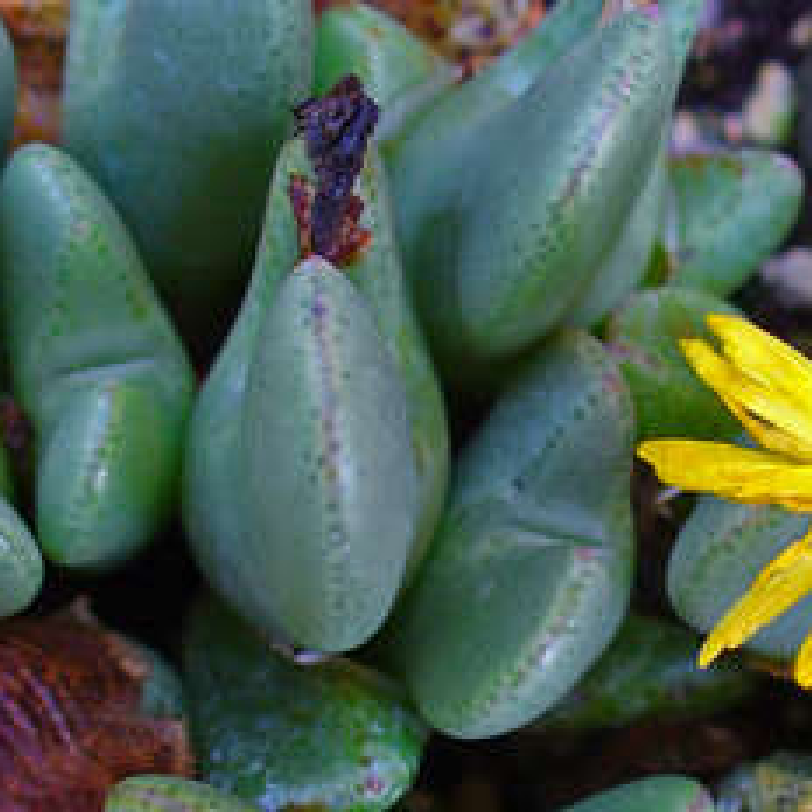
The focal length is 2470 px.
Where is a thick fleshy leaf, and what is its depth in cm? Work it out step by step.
Position in the image: (306, 449)
Opposite edges: (299, 141), (309, 649)
Size in pixels = √((309 - 299)² + (649 - 141)²) = 508 px
Actual size ≈ 1.9 cm
Depth = focal length · actual size / size in pixels = 2470 · 1.9 / 508 = 9.2 cm
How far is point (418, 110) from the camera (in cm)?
11.4
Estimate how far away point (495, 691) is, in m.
0.100
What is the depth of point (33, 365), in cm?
10.5
